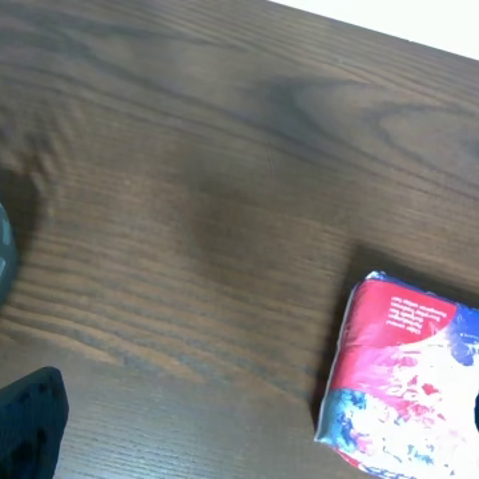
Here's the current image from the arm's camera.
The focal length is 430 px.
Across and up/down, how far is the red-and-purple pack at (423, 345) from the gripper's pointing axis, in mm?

100 millimeters right, then 113 millimeters down

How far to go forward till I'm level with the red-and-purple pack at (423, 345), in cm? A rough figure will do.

15 centimeters

